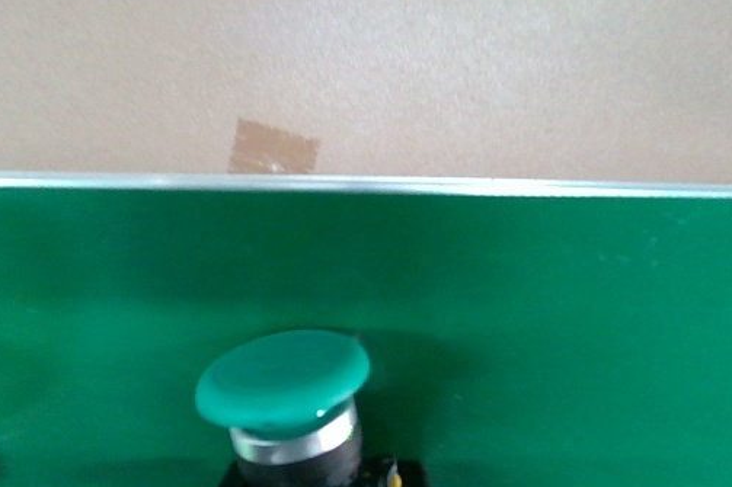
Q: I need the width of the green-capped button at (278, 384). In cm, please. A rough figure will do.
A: 4 cm
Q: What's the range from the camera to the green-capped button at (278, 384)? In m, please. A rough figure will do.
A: 0.12 m
